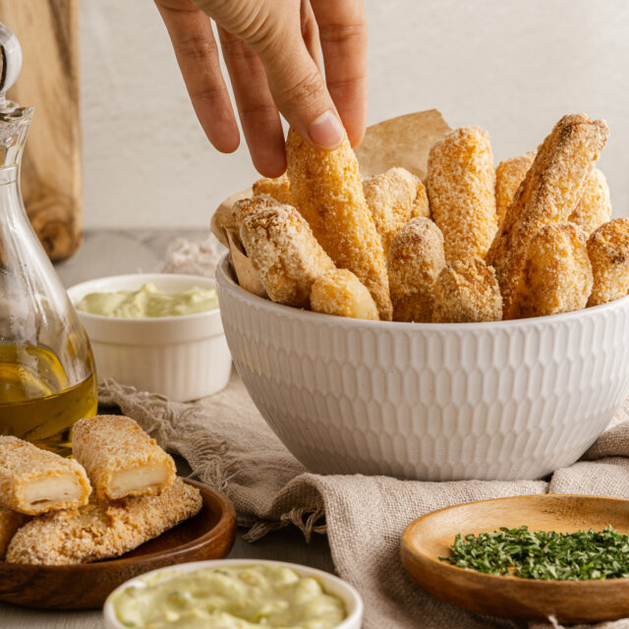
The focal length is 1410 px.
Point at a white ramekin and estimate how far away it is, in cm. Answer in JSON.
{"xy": [217, 563], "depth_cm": 45.5}
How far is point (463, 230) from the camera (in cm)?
56.8
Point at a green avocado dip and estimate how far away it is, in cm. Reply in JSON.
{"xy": [149, 303], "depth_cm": 70.5}
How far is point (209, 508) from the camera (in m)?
0.515
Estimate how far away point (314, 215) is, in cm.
54.8
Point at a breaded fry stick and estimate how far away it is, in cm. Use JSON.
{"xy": [545, 197], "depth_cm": 54.0}
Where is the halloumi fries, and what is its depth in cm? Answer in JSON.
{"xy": [339, 212], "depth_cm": 54.3}
